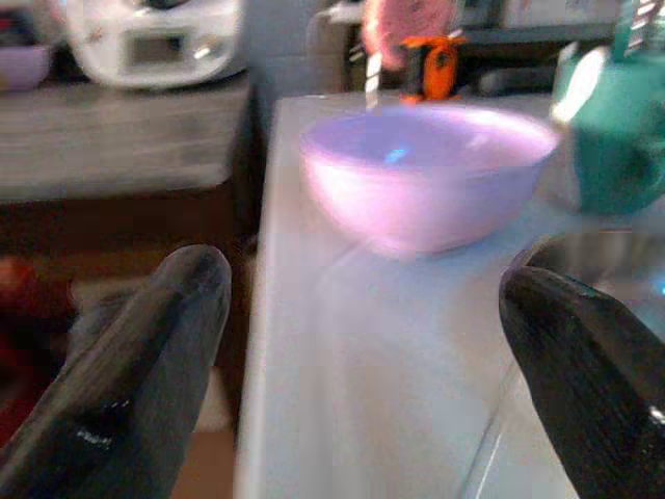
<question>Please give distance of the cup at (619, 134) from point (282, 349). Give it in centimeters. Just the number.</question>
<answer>23.0</answer>
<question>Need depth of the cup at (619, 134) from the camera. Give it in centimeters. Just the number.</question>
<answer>24.6</answer>
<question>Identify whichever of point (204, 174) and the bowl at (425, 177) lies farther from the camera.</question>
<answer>point (204, 174)</answer>
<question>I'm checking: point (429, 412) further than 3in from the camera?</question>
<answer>Yes.</answer>
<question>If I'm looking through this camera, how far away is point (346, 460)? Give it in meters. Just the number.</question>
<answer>0.142</answer>
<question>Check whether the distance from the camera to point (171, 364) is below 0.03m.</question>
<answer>No.</answer>
